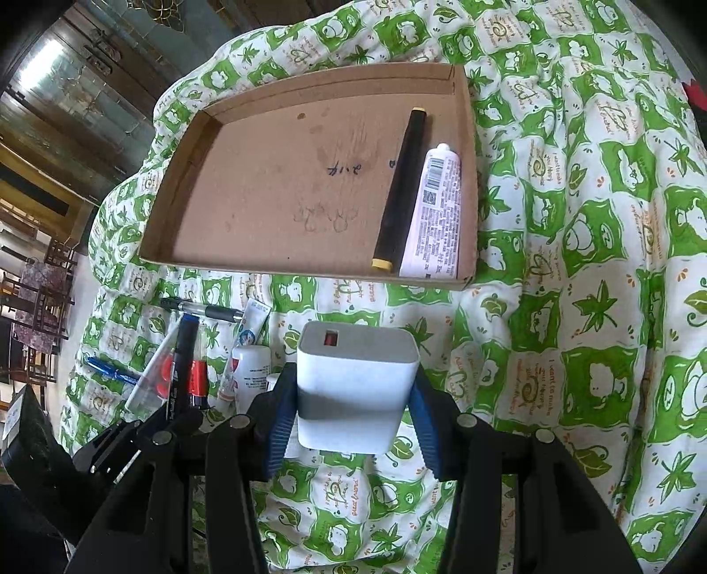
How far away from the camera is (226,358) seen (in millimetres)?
217

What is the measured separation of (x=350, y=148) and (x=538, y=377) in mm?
219

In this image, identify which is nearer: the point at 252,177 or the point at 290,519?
the point at 290,519

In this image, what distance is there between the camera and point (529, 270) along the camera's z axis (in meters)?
0.151

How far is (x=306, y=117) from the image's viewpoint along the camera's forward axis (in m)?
0.231

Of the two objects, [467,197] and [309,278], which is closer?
[467,197]

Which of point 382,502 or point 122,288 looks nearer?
point 382,502

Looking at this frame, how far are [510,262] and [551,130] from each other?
0.391ft

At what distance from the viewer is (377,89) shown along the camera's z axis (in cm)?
21.1

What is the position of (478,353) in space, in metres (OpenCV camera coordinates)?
(0.075, 0.034, 0.149)

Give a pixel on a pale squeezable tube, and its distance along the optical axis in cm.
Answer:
(438, 212), 17.2 cm

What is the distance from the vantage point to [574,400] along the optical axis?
87 mm

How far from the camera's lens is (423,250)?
0.173 meters

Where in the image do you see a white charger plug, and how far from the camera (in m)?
(354, 389), 0.101 m

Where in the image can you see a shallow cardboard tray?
(283, 270)

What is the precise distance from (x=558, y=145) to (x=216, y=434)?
0.260 metres

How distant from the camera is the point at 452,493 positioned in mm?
118

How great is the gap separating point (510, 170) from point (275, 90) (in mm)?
246

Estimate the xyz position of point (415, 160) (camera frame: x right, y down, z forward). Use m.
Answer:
(0.045, -0.100, 0.178)

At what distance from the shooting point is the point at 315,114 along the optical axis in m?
0.228
